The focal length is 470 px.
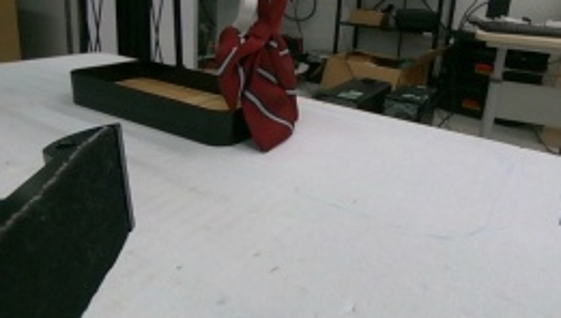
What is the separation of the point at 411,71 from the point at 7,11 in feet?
6.390

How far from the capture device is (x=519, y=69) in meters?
2.356

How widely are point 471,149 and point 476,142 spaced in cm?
2.1

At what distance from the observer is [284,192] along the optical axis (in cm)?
30.2

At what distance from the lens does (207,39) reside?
3083 mm

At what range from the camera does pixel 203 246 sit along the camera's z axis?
0.242 m

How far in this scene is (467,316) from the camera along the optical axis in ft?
0.666

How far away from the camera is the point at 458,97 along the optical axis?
9.005ft

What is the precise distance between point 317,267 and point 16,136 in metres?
0.273

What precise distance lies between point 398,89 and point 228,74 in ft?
5.478

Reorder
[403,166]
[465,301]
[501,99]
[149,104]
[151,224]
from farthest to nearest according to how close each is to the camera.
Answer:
[501,99]
[149,104]
[403,166]
[151,224]
[465,301]

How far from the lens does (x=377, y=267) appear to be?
0.232m

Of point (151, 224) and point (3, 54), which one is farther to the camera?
point (3, 54)

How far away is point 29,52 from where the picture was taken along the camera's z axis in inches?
88.05

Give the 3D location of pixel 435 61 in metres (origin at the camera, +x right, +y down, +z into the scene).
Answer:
(0.932, -0.590, 2.745)

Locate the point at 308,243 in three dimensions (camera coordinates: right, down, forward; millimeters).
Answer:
(15, 44, 249)

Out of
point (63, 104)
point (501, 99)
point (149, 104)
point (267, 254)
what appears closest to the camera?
point (267, 254)

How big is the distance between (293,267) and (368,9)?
310.0cm

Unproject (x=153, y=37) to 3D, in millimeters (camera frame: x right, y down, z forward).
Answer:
(-404, -390, 1482)

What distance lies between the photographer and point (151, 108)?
1.298 feet

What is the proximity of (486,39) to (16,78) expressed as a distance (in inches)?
47.74

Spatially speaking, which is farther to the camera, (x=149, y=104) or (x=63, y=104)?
(x=63, y=104)
